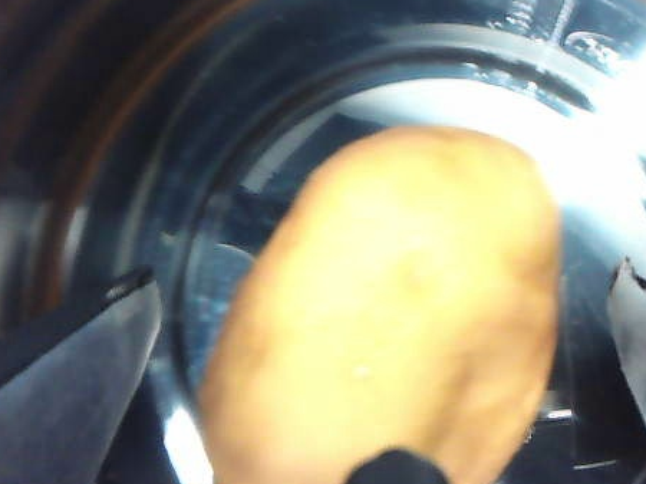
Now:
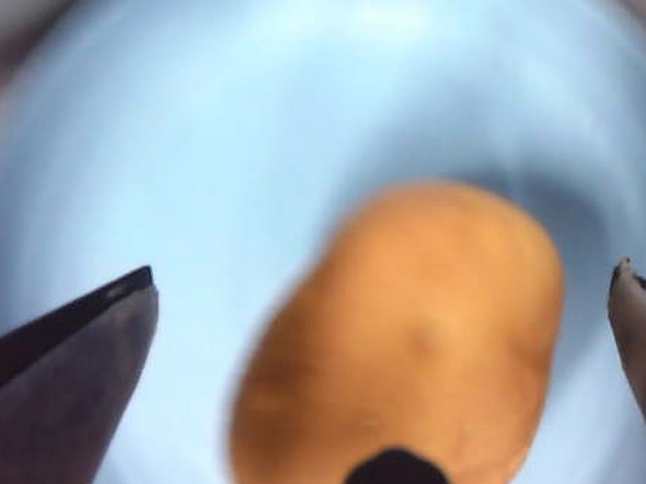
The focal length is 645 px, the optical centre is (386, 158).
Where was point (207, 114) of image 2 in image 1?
out of view
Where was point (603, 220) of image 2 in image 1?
out of view
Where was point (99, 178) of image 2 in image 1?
out of view
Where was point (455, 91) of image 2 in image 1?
out of view
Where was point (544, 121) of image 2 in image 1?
out of view
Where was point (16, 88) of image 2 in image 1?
out of view
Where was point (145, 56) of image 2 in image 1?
out of view
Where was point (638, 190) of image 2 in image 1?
out of view
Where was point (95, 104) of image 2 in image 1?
out of view
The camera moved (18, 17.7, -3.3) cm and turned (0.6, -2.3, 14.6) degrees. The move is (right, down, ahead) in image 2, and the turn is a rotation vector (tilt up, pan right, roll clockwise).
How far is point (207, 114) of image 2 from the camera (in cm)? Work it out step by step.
Same point in image 1: out of view, so can't triangulate
Depth by eye ≈ 18.9 cm
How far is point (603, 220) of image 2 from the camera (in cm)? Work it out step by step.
Same point in image 1: out of view, so can't triangulate
Depth by eye ≈ 16.5 cm
